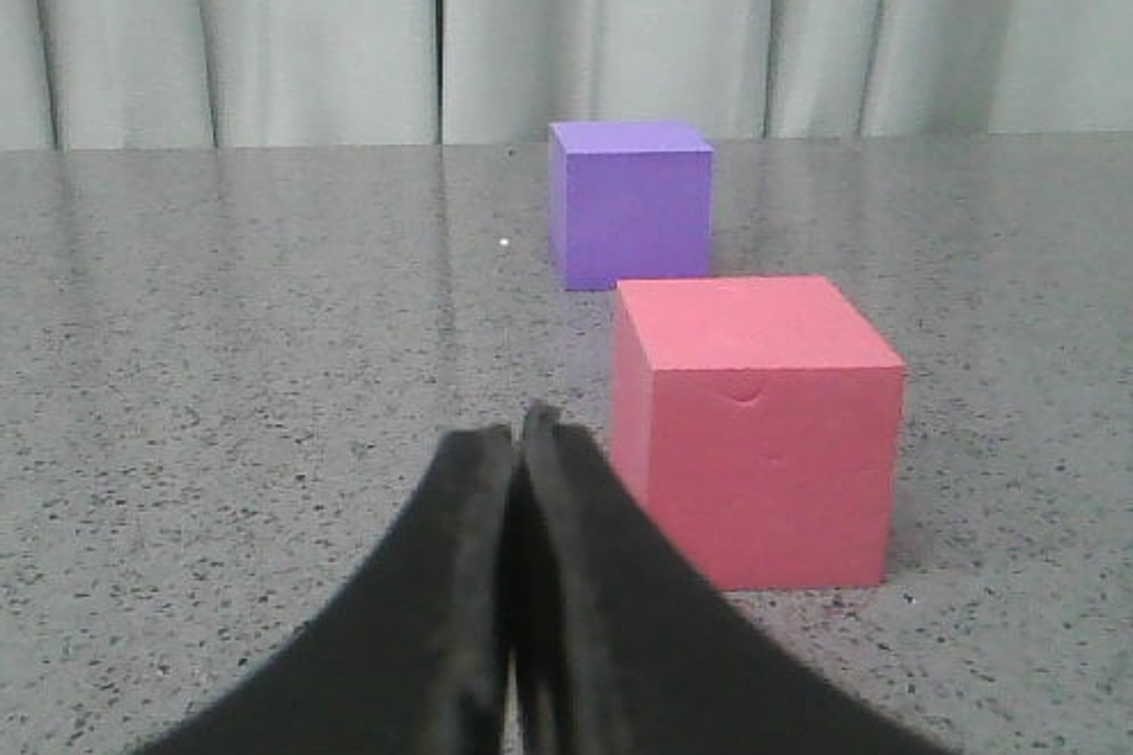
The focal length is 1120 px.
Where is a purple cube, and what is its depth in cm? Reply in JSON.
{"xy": [631, 182], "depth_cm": 46.1}
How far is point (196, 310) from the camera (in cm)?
46.1
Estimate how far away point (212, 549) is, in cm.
29.7
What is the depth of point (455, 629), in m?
0.08
